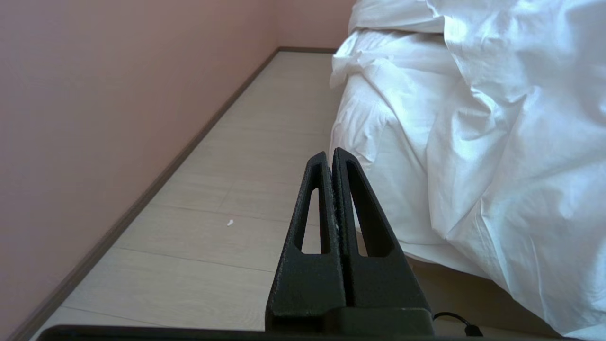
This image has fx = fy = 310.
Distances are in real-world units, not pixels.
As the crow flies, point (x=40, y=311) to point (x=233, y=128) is 98 cm.
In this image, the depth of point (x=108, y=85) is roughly 87 cm.
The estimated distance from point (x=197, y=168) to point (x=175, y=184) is 12 cm.
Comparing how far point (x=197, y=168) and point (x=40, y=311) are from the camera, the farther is point (x=197, y=168).
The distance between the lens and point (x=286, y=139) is 140 cm.
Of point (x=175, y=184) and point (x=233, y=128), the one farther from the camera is point (x=233, y=128).
